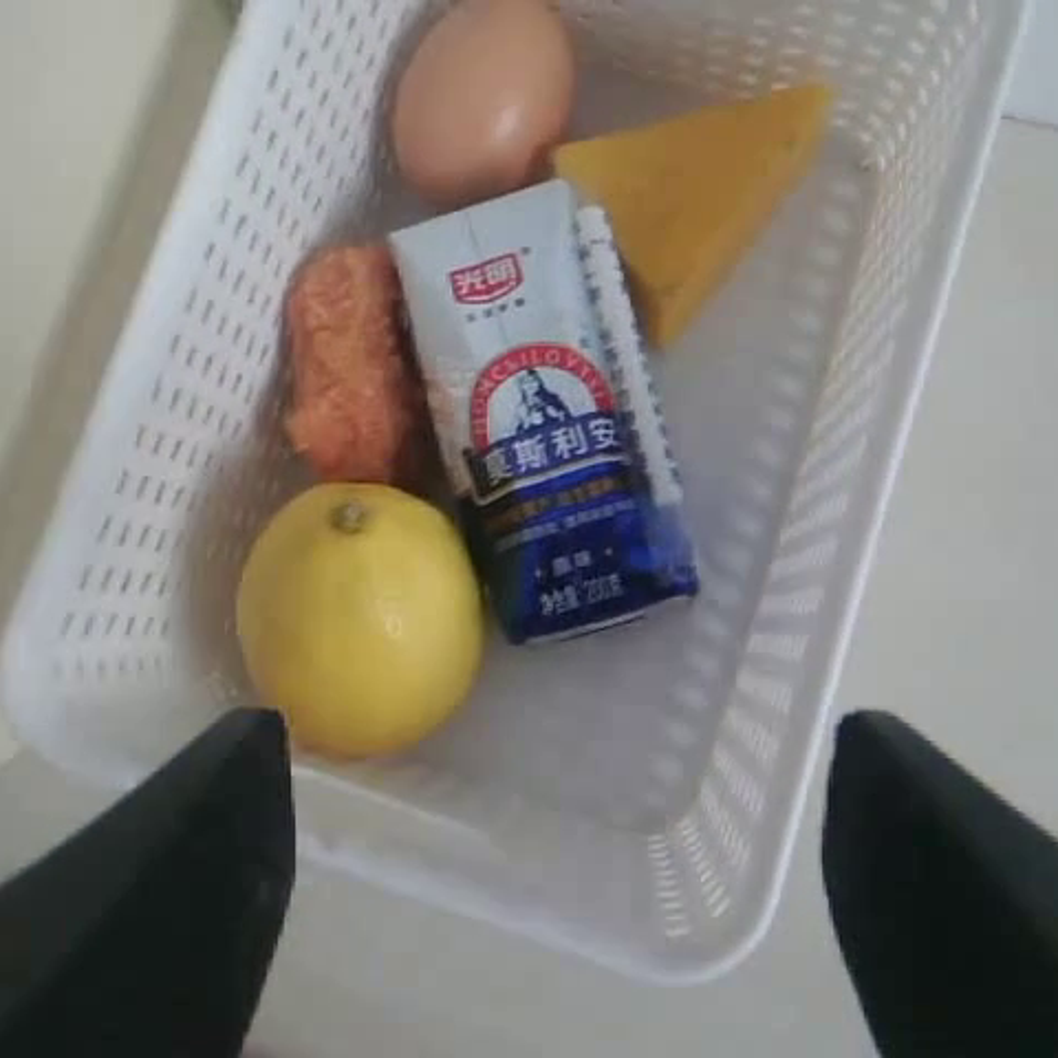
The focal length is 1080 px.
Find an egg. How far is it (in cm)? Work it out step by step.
Position in the image: (483, 100)
Edge pixels: (395, 103), (571, 103)
Size in the image = 571 - 395 = 176 px
Real size ≈ 4.3 cm
Distance = focal length · real size / size in the image = 1080 · 4.3 / 176 = 26.4 cm
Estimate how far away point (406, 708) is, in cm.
22.8
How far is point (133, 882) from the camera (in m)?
0.081
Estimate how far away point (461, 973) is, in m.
0.271
